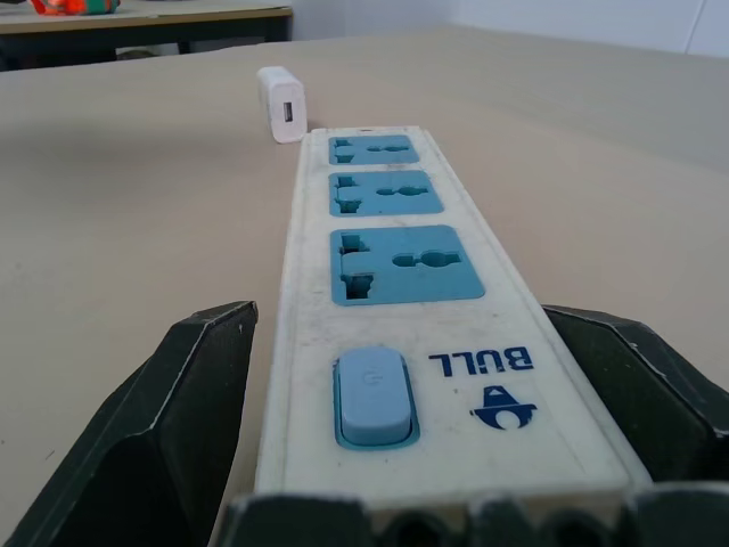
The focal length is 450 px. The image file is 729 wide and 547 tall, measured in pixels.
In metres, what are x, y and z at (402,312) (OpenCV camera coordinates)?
(0.009, 0.008, 0.090)

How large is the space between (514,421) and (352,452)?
0.026 metres

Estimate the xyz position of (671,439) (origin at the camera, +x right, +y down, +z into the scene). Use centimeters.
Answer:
(4.5, 2.4, 6.5)

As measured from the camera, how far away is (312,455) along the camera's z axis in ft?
0.217

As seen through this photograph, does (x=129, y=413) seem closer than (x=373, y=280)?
Yes

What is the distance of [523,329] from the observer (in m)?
0.085

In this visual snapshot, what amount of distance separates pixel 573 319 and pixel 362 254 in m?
0.048

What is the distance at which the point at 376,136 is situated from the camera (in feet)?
0.588

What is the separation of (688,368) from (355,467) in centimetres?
5.4

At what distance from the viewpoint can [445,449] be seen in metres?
0.067

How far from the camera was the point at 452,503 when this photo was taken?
0.200 ft

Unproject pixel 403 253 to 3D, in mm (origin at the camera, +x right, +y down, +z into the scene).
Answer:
(11, -5, 108)

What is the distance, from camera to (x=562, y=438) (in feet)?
0.221

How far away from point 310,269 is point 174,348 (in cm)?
3.9

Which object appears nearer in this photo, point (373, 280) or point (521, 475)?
point (521, 475)

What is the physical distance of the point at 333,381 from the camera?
77 mm

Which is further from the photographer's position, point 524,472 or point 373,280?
point 373,280

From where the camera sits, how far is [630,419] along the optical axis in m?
0.071

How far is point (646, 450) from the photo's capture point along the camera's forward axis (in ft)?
0.222

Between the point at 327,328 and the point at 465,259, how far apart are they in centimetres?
4.0

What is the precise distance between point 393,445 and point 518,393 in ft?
0.074
